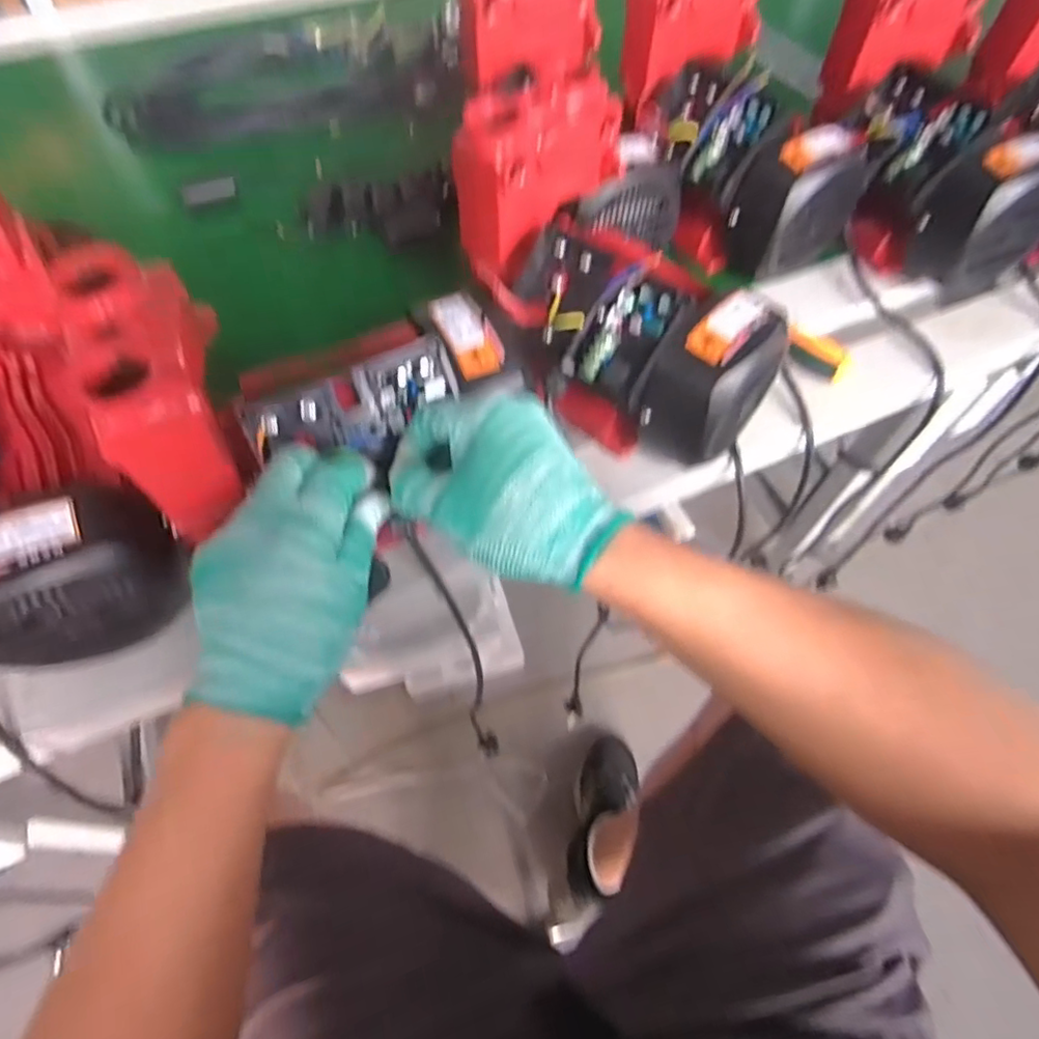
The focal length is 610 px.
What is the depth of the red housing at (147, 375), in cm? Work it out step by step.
Edge pixels: (134, 256), (181, 538)
True size ≈ 15.1 cm
Size in the image = √((181 - 134)² + (538 - 256)²) = 286 px
Depth = focal length · true size / size in the image = 610 · 15.1 / 286 = 32.2 cm
